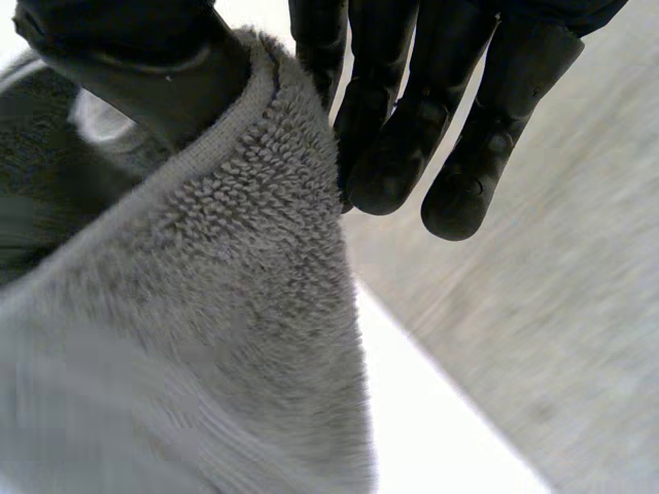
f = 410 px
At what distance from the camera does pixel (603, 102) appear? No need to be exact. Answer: About 54 centimeters.
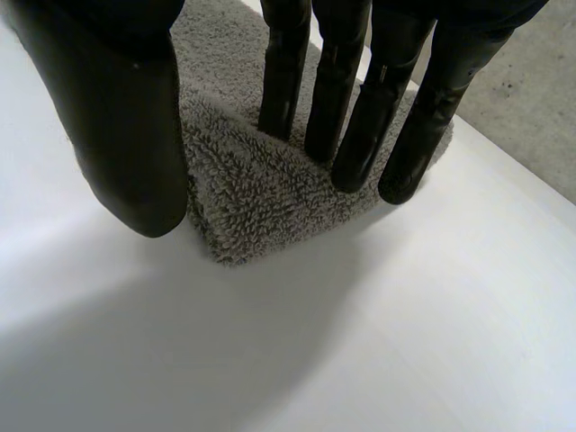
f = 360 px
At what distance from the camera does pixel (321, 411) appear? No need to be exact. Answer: About 17 centimeters.
